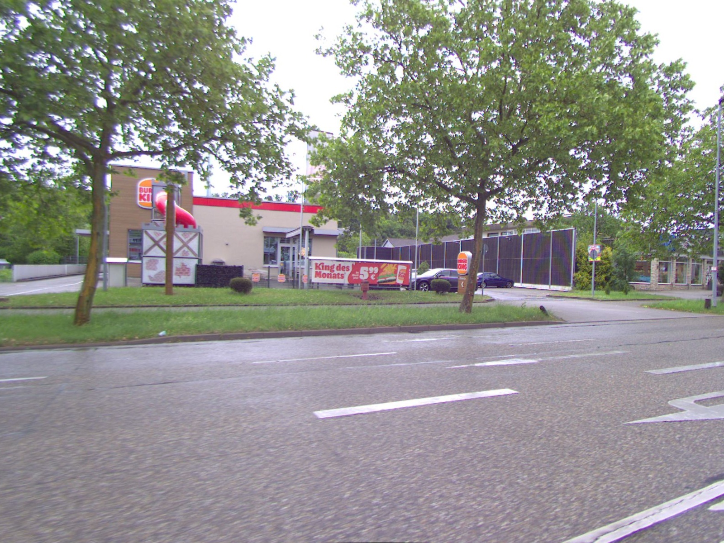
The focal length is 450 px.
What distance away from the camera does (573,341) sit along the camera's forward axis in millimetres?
10367

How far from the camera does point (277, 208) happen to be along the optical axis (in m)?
30.5

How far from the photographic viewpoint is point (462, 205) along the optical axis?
1979 centimetres

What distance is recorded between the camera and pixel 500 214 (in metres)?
20.1

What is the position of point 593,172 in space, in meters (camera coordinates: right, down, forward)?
(7.49, -3.08, 14.14)

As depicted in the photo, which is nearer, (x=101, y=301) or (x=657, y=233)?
(x=101, y=301)

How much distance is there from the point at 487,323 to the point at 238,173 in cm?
882

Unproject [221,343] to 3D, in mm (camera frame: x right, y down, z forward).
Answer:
(-3018, 1490, 9759)

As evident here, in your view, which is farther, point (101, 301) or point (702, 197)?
point (702, 197)

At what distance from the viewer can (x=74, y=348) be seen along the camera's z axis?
9.04 meters

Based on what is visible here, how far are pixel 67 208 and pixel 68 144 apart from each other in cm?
328

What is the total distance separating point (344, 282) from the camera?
2174 cm

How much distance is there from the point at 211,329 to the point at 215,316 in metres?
1.58

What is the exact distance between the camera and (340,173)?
1454cm

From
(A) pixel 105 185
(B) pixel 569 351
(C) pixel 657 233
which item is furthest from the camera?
(C) pixel 657 233

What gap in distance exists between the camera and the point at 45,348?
30.0ft

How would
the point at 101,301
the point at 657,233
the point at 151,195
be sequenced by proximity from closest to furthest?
the point at 101,301
the point at 151,195
the point at 657,233

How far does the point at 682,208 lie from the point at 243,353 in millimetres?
25267

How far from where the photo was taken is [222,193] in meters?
29.4

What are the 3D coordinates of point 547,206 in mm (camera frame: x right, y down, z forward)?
(7856, -2670, 18568)

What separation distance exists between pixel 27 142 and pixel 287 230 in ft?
49.3

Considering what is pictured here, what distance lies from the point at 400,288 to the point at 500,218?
5.82m

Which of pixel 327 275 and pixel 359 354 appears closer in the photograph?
pixel 359 354
